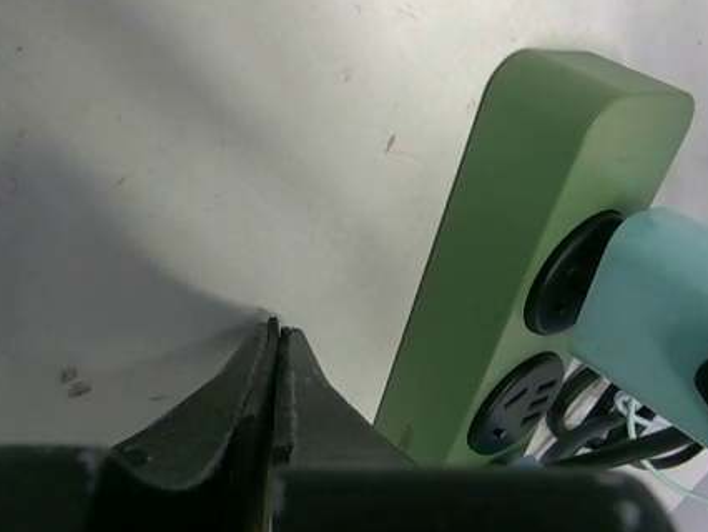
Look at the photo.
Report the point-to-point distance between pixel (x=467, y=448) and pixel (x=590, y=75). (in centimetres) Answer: 10.5
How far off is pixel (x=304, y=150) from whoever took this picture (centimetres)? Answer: 13.2
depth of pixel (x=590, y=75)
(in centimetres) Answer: 14.8
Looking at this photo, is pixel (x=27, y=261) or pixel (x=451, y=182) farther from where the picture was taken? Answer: pixel (x=451, y=182)
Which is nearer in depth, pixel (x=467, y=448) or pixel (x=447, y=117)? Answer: pixel (x=447, y=117)
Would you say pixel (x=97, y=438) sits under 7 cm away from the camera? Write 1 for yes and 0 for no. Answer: 0
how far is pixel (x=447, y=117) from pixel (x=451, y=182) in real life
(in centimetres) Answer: 1.9
